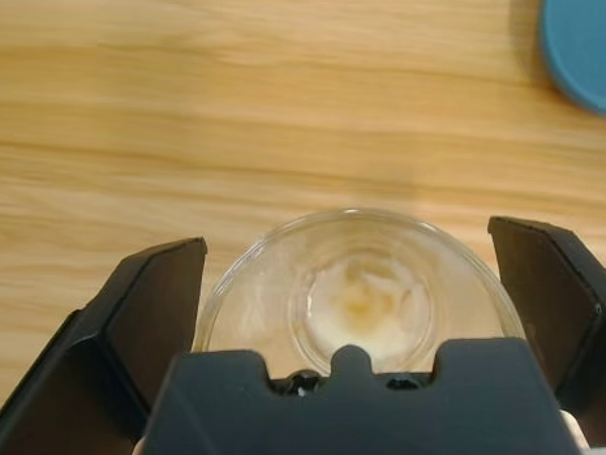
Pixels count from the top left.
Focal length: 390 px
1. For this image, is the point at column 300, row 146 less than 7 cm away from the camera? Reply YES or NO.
NO
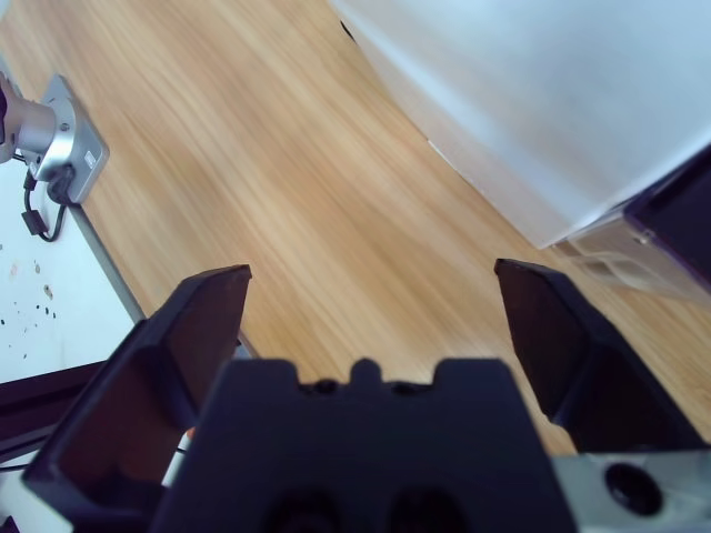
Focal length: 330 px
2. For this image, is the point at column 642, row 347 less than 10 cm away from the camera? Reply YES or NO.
NO
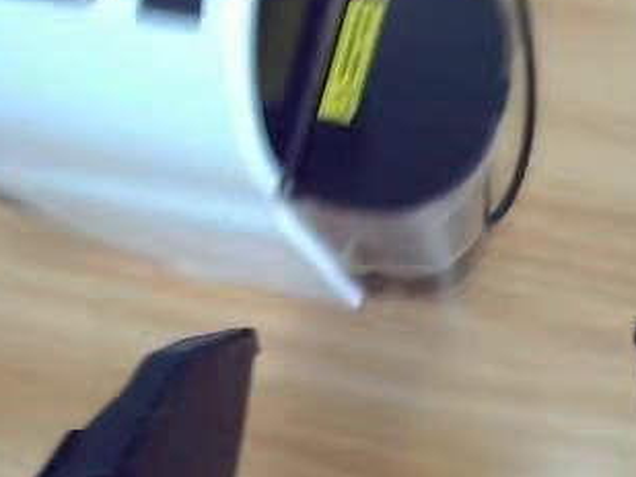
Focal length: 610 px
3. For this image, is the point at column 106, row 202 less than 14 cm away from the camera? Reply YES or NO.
NO
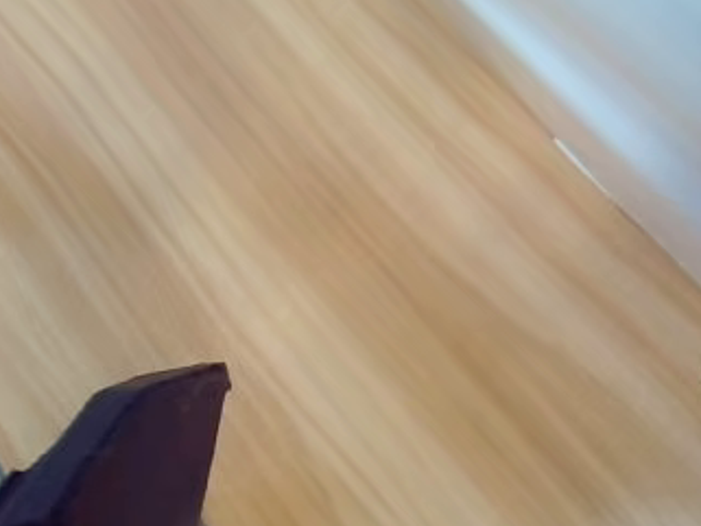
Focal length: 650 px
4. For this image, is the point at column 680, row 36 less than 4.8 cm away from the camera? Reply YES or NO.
NO
